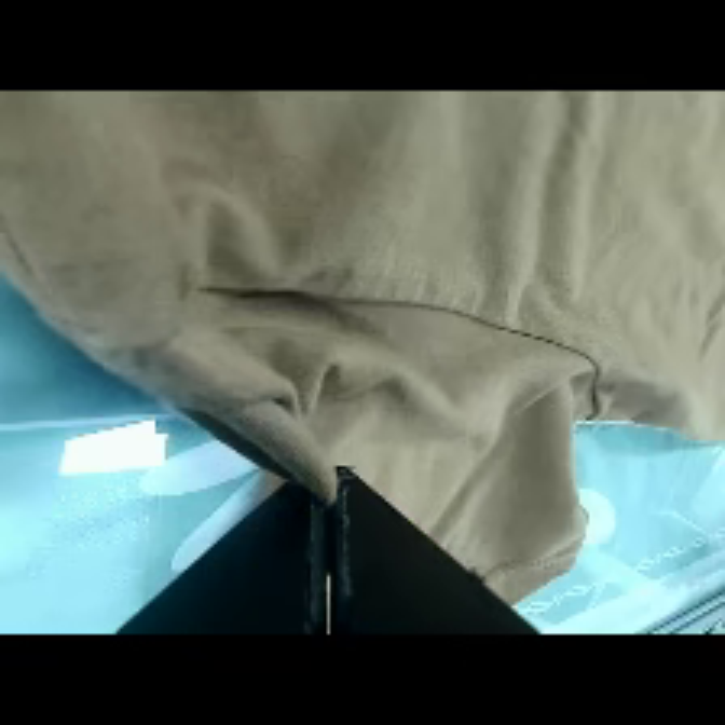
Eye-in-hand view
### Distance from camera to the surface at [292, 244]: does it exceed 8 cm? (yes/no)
Yes

